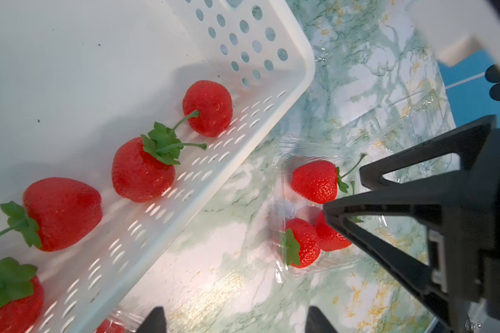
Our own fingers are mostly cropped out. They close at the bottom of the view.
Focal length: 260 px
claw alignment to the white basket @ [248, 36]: 1.3 cm to the right / 8.7 cm up
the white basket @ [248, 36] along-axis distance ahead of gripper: 14.2 cm
